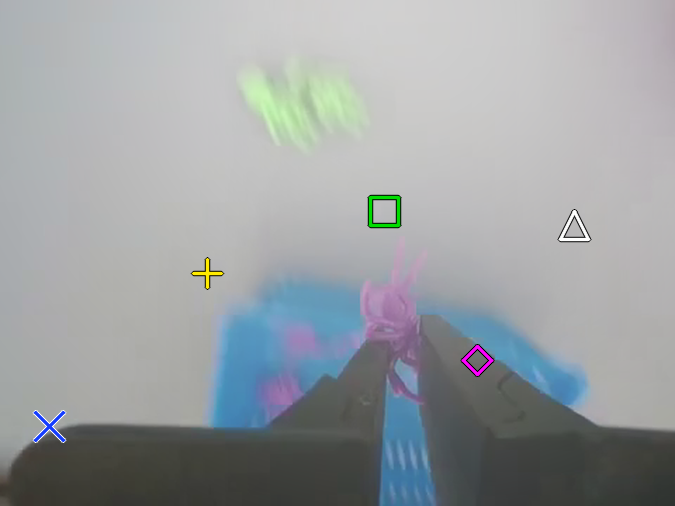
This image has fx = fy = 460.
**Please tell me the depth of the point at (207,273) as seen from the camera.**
0.233 m.

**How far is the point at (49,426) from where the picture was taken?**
0.271 m.

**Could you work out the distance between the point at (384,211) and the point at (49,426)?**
0.237 m.

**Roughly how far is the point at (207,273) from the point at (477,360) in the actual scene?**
0.179 m.

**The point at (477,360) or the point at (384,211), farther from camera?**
The point at (384,211).

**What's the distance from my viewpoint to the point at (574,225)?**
0.226 m.

